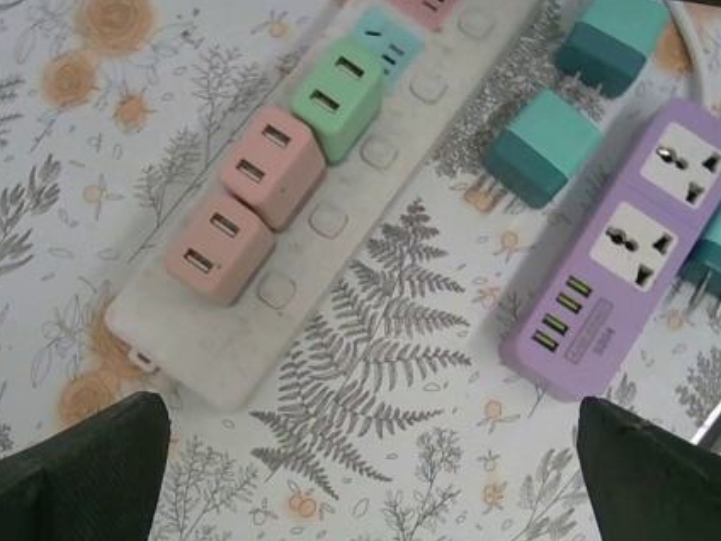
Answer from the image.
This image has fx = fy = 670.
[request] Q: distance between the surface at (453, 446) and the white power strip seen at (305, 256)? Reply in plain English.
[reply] roughly 0.122 m
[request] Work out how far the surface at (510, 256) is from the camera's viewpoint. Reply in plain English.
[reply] 0.352 m.
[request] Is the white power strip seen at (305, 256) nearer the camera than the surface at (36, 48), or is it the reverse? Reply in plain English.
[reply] The white power strip seen at (305, 256), I think.
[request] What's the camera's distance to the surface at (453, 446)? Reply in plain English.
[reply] 0.333 m.
